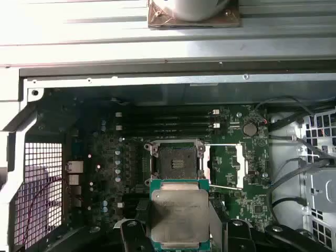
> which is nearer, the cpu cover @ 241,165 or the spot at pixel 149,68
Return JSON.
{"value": "spot at pixel 149,68"}
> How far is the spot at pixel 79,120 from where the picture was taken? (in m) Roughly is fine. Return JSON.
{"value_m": 0.33}
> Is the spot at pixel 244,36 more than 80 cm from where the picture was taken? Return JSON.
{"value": false}
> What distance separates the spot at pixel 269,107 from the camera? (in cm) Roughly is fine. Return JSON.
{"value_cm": 34}
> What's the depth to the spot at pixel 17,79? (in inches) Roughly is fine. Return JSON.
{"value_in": 7}
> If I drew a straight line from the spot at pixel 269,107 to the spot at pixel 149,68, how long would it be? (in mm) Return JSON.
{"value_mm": 242}
